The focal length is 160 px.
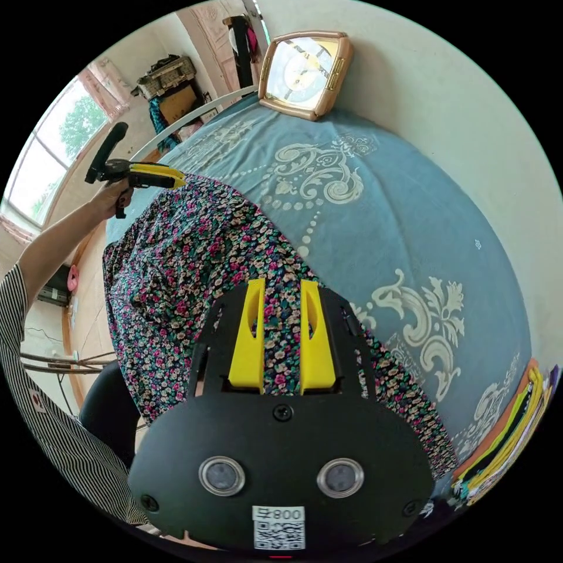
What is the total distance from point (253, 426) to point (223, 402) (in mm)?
13

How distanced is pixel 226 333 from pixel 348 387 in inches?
2.37

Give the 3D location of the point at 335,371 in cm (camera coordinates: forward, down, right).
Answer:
(6.3, 3.6, 2.2)

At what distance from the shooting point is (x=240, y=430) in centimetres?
3.8

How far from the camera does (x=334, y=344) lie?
0.073 m

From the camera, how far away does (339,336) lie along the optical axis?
0.076 meters

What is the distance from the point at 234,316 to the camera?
85 mm

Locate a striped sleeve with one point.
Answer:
[13,334]

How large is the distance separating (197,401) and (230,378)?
0.017 meters

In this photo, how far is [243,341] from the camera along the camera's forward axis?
0.238ft

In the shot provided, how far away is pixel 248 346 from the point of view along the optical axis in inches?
2.78

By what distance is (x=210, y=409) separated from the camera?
0.141ft

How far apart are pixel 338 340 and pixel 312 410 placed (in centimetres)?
3.7

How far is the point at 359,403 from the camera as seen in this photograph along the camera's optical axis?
0.045 m

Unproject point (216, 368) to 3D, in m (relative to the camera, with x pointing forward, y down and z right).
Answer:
(0.061, 0.034, -0.028)
